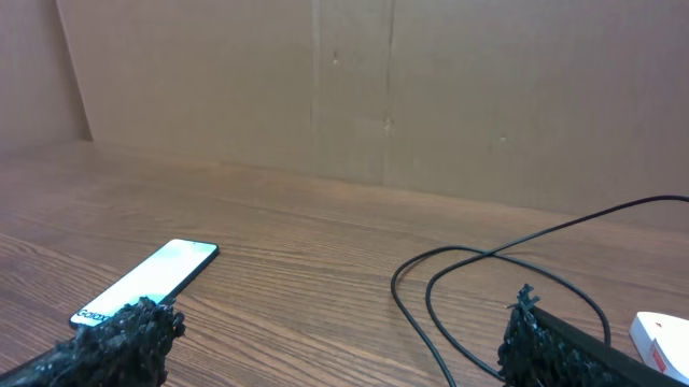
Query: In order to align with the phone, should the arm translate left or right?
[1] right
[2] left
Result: 2
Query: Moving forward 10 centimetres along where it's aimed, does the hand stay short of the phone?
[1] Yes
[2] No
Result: 1
